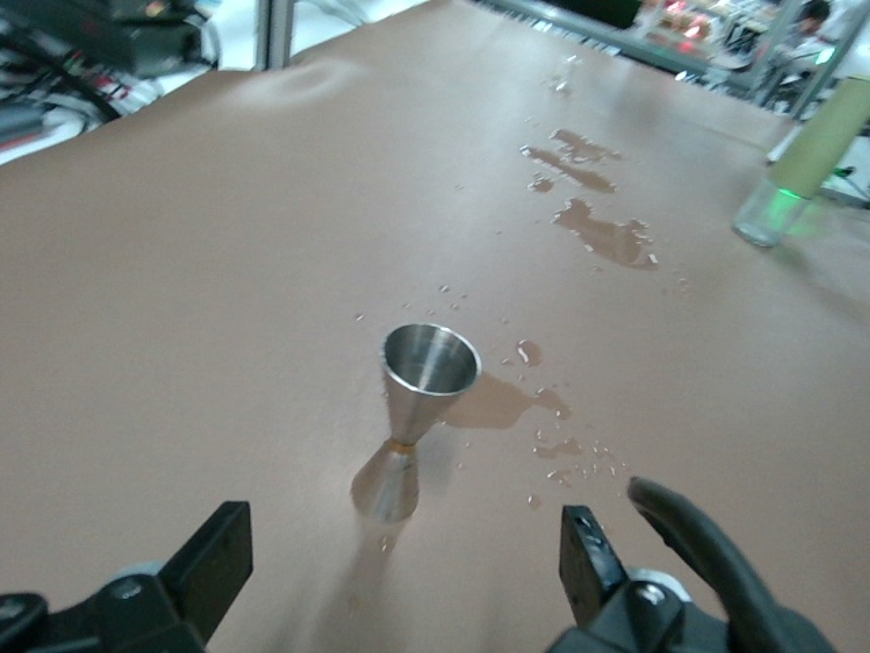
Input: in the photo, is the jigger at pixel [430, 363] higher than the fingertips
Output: yep
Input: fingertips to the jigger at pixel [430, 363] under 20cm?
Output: yep
